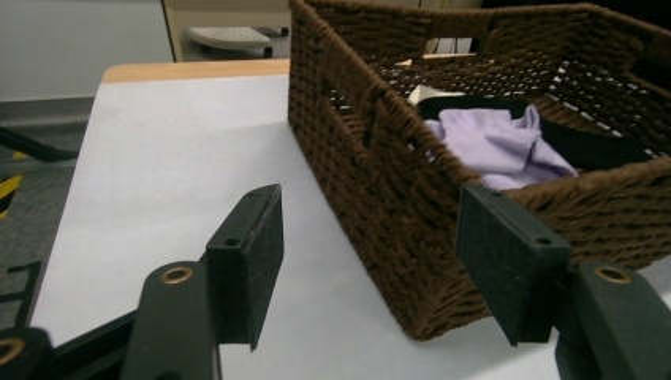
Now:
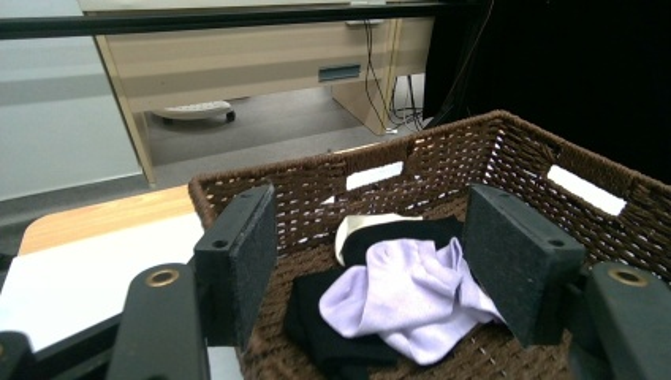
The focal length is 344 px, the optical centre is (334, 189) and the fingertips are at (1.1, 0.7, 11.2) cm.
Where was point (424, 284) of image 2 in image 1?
[499, 140]
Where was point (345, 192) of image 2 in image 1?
[422, 58]
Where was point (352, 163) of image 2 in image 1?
[437, 23]
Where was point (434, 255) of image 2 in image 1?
[508, 121]
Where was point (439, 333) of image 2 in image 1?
[510, 182]
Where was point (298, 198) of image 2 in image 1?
[379, 51]
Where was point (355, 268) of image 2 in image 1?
[430, 121]
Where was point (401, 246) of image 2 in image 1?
[473, 113]
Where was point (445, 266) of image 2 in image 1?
[520, 128]
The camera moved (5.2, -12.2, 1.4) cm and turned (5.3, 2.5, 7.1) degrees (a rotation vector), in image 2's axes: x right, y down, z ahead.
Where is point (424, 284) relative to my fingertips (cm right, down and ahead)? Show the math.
Same point in image 1: (499, 140)
Lens distortion: small
With the camera's turn undone = (499, 140) rotated by (-5.3, -2.5, -7.1) degrees = (474, 154)
Parallax in y = 154 - 284 = -130 px
Pixels from centre = 154 - 189 = -35 px
Depth = (focal length * move down - pixels from centre * move ahead) / parallax = (344 * (-12.2) - (-35) * 1.4) / (-130) = (-4196.8 - (-49)) / (-130) = -4147.8 / (-130) = 31.9 cm
Right of the camera = (x - centre x) * depth / focal length = (424 - 334) * 31.9 / 344 = 8.3 cm
Down from the camera = (y - centre y) * depth / focal length = (284 - 189) * 31.9 / 344 = 8.8 cm
Offset = (right, down, depth) - fingertips = (8.3, 8.8, 31.9) - (1.1, 0.7, 11.2) = (7.2, 8.1, 20.7) cm
Between the fingers? no
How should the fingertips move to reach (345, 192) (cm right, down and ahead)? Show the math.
Same point in image 1: (422, 58)
Lens distortion: small
With the camera's turn undone = (422, 58) rotated by (-5.3, -2.5, -7.1) degrees = (390, 86)
Parallax in y = 86 - 192 = -106 px
Pixels from centre = 86 - 189 = -103 px
Depth = (focal length * move down - pixels from centre * move ahead) / parallax = (344 * (-12.2) - (-103) * 1.4) / (-106) = (-4196.8 - (-144.2)) / (-106) = -4052.6 / (-106) = 38.2 cm
Right of the camera = (x - centre x) * depth / focal length = (345 - 334) * 38.2 / 344 = 1.2 cm
Down from the camera = (y - centre y) * depth / focal length = (192 - 189) * 38.2 / 344 = 0.3 cm
Offset = (right, down, depth) - fingertips = (1.2, 0.3, 38.2) - (1.1, 0.7, 11.2) = (0.1, -0.4, 27.0) cm
Between the fingers? no
